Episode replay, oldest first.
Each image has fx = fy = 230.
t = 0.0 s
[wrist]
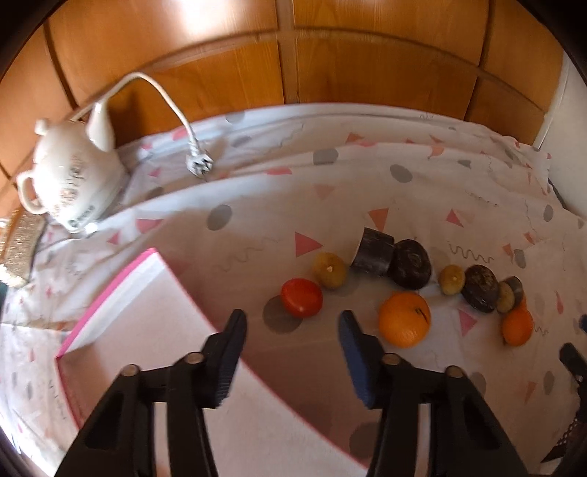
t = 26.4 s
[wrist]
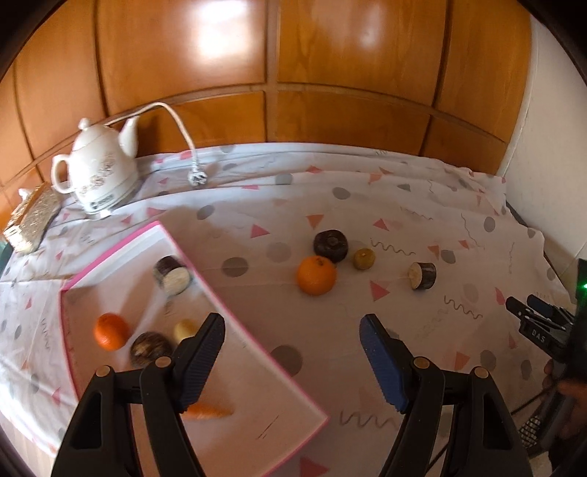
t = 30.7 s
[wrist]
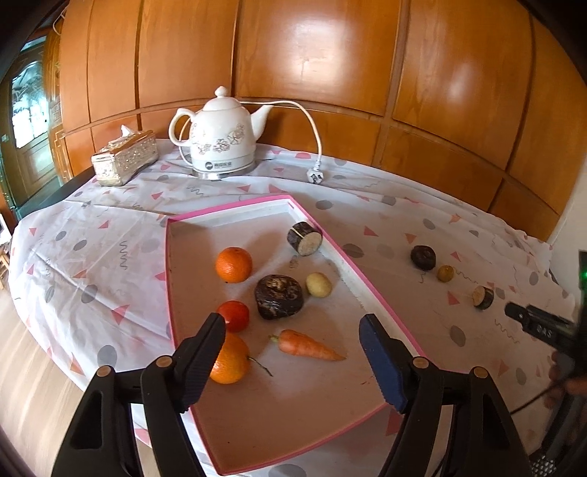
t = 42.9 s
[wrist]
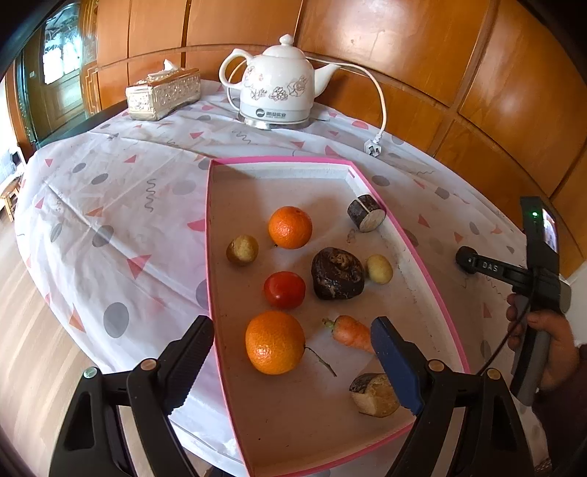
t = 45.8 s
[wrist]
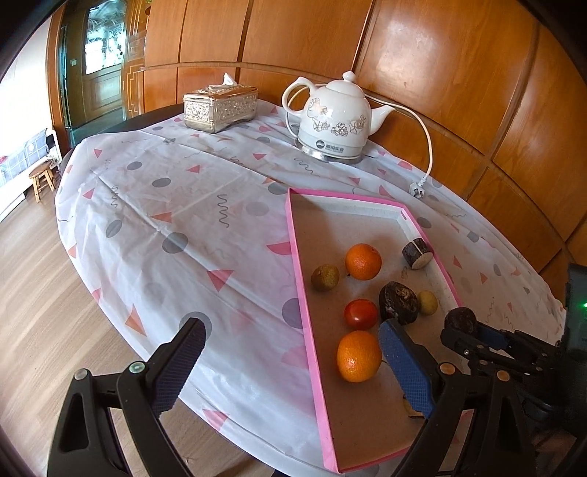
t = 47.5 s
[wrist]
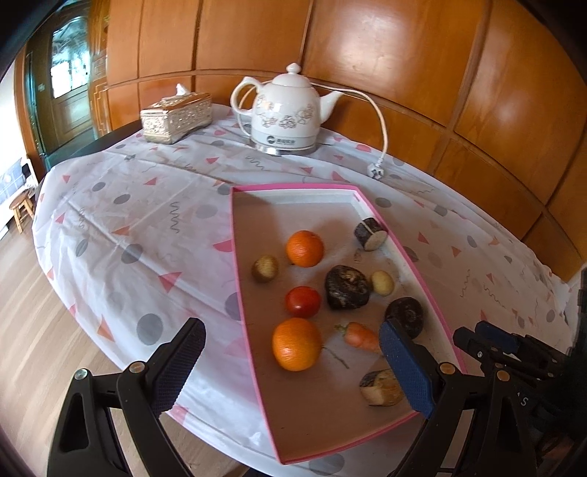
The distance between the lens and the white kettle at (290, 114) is 360mm.
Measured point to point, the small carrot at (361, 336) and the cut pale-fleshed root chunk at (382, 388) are 48mm apart.
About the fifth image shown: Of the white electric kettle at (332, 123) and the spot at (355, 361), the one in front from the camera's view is the spot at (355, 361).
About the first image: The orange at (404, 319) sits 130mm from the camera.
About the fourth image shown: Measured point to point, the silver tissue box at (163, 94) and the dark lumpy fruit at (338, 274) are 510mm apart.
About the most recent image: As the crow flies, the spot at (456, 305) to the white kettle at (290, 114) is 419mm.
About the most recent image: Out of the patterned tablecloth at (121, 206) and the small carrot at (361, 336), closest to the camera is the small carrot.
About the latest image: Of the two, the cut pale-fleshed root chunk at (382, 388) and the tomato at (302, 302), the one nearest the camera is the cut pale-fleshed root chunk.
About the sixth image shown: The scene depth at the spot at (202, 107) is 451mm.
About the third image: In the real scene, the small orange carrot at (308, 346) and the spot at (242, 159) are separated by 393mm, point to point.
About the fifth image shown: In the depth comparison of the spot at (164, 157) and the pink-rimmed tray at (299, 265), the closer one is the pink-rimmed tray at (299, 265).
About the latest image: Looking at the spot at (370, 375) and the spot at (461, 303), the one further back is the spot at (461, 303).
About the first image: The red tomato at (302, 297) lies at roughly 149mm from the camera.
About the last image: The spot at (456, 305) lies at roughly 240mm from the camera.
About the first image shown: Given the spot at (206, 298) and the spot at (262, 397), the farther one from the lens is the spot at (206, 298).
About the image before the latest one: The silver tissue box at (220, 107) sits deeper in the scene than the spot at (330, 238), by 139mm.
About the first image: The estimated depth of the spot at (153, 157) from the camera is 297mm.
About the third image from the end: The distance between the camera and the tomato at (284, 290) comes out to 157mm.
